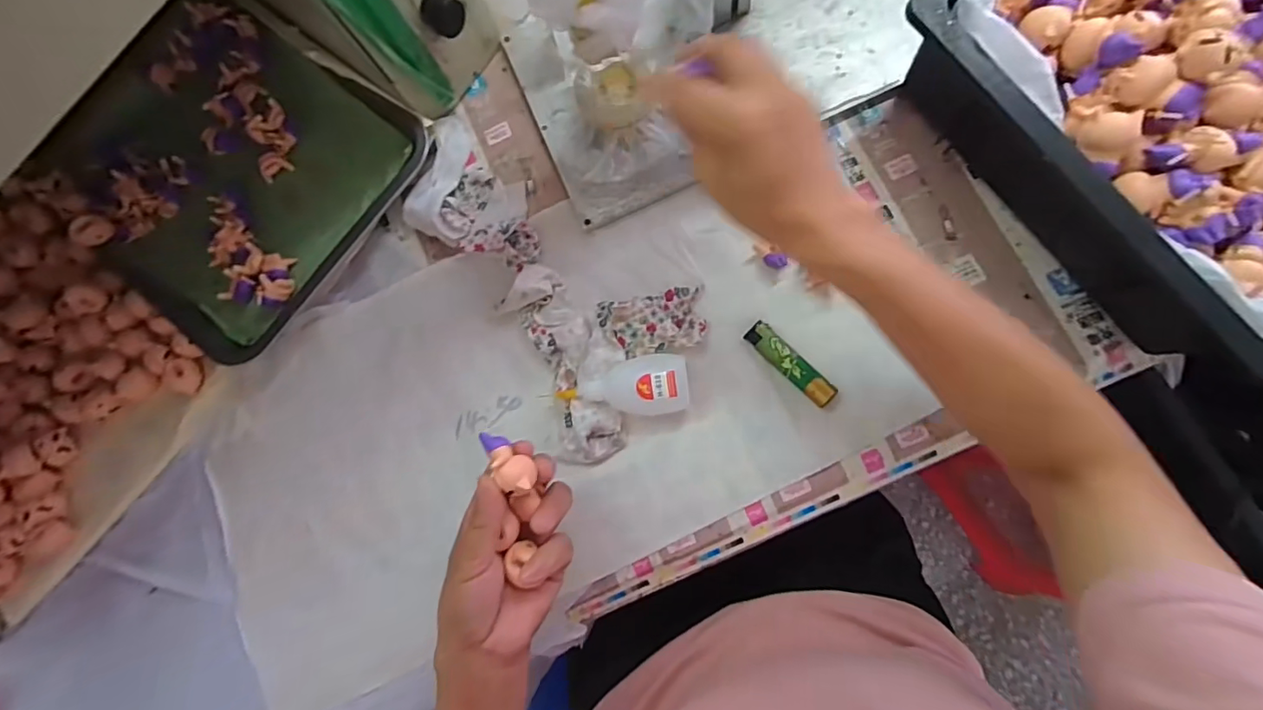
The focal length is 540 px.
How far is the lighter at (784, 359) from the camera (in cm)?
41.9
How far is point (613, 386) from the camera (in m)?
0.41
